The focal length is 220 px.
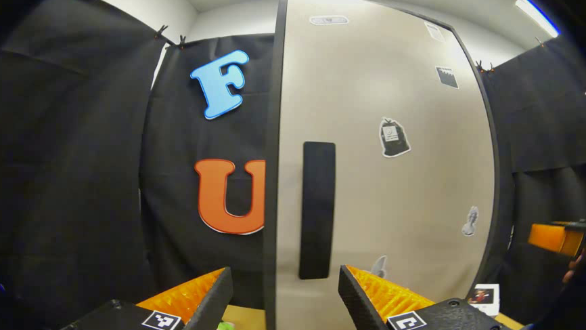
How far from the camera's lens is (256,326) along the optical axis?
0.510 metres

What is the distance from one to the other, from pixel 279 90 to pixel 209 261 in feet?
2.388

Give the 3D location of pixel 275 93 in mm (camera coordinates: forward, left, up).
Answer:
(258, 22, 101)

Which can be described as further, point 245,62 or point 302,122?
point 245,62

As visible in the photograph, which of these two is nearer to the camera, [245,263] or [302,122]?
[302,122]

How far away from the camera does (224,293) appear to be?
0.113 m

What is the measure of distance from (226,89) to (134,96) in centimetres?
39.7

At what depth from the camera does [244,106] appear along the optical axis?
2.539ft

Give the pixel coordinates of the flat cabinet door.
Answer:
[389,200]

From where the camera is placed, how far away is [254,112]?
2.515 ft

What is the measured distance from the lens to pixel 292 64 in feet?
0.863

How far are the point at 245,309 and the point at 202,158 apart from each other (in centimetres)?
66.3

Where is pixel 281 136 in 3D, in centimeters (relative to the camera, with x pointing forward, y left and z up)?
(25.1, 1.3, 3.8)

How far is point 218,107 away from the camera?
0.779 m

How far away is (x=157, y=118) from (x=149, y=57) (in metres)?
0.338

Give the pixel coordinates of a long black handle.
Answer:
(317, 209)

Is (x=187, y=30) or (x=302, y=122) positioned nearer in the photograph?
(x=302, y=122)

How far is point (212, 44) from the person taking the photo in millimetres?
834

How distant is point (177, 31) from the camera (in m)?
0.825
